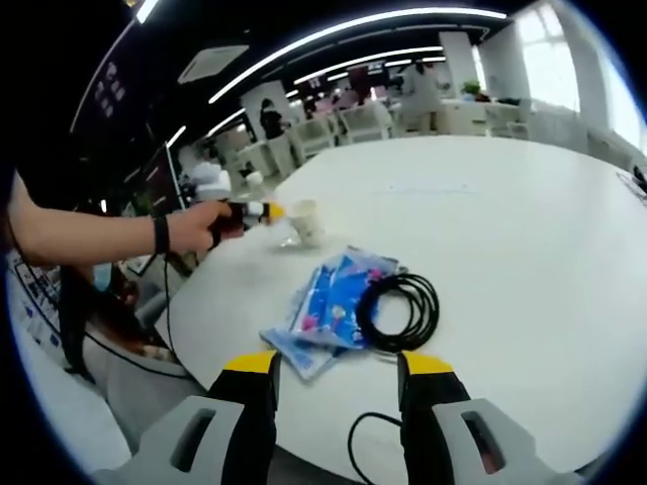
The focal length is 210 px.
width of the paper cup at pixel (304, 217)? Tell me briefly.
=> Somewhere near 5.2cm.
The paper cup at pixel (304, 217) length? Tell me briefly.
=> Roughly 9.9cm.
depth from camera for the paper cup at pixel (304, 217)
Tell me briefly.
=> Around 39.5cm.
